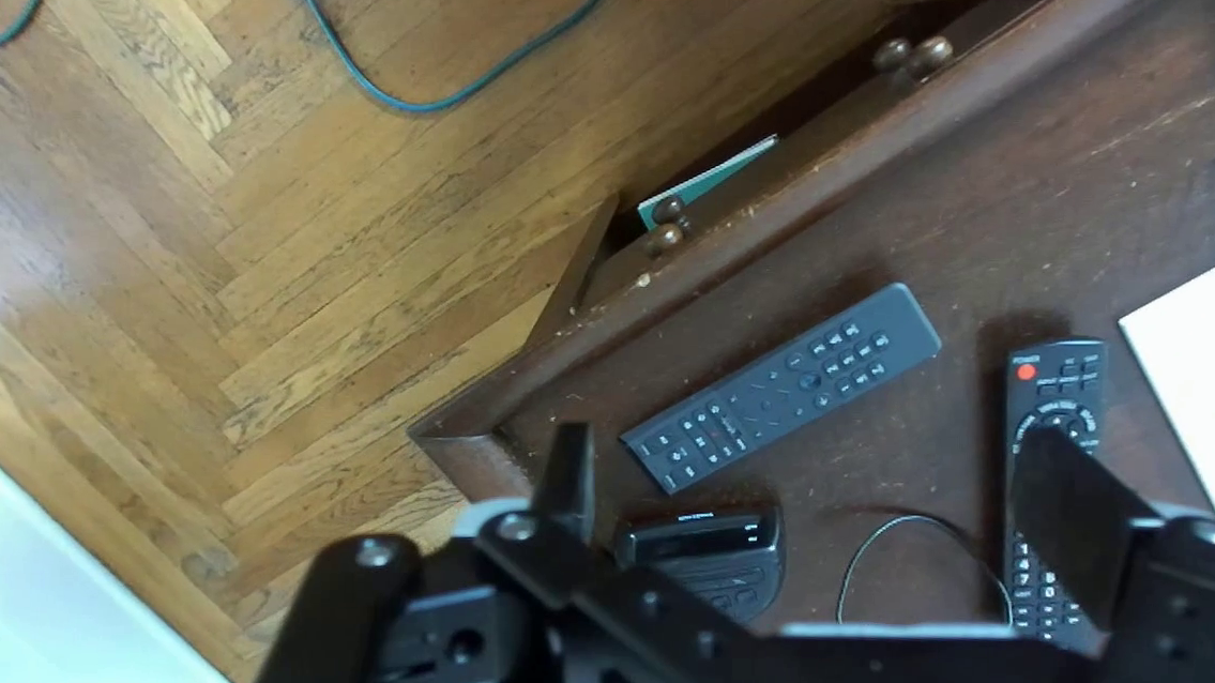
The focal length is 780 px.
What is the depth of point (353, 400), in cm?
124.8
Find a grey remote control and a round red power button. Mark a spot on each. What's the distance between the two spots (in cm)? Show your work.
Grey remote control: at (780, 390), depth: about 41.3 cm
Round red power button: at (1027, 373), depth: about 39.9 cm
Offset in the image plane: about 12.3 cm
Depth offset = 41.3 - 39.9 = 1.4 cm
Total distance = sqrt(offset in the image plane^2 + depth offset^2) = sqrt(12.3^2 + 1.4^2) = 12.4 cm
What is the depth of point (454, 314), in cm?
116.3
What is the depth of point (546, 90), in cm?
101.7
